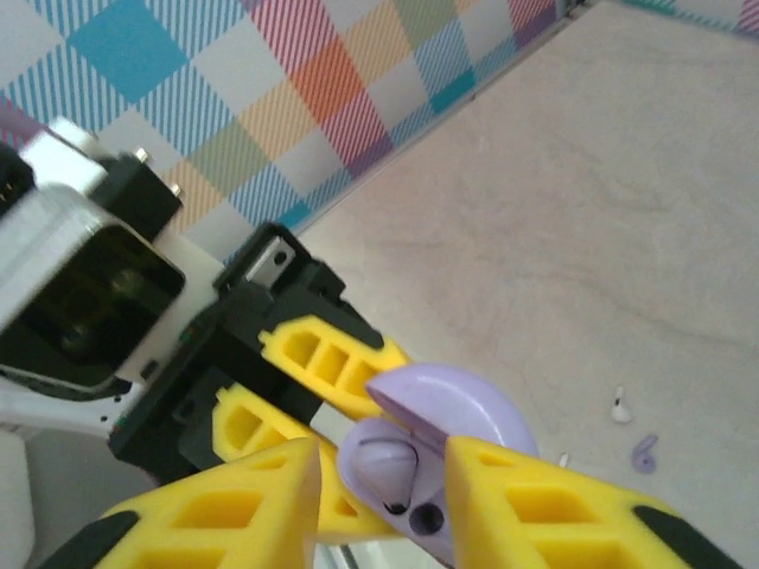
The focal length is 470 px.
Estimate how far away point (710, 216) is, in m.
0.462
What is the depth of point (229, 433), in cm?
13.4
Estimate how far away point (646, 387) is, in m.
0.410
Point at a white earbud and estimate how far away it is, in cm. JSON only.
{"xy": [619, 410], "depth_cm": 40.6}
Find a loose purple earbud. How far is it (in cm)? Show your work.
Location: (644, 451)
Endpoints: (643, 473), (645, 438)
Span in pixels = √((645 − 643)² + (473 − 438)²) = 35 px
Physical span ≈ 2.9 cm
Depth = focal length × physical span / span in pixels = 470 × 2.9 / 35 = 38.9 cm
